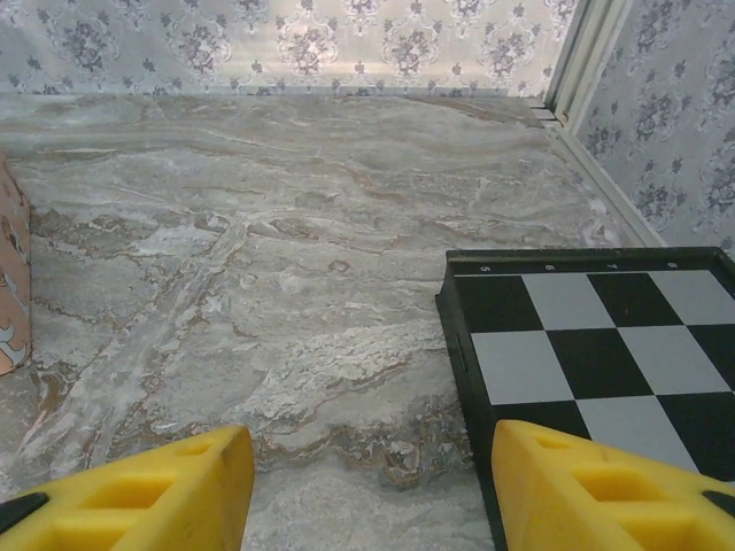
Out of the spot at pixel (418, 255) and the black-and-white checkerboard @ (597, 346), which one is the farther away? Measured from the camera, the farther of the spot at pixel (418, 255) and the black-and-white checkerboard @ (597, 346) is the spot at pixel (418, 255).
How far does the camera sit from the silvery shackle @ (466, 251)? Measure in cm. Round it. No silvery shackle in view, so I can't say.
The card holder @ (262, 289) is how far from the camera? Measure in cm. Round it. I can't tell, because I don't see any card holder.
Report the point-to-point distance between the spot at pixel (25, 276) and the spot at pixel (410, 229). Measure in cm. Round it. The distance from the spot at pixel (25, 276) to the spot at pixel (410, 229) is 26 centimetres.
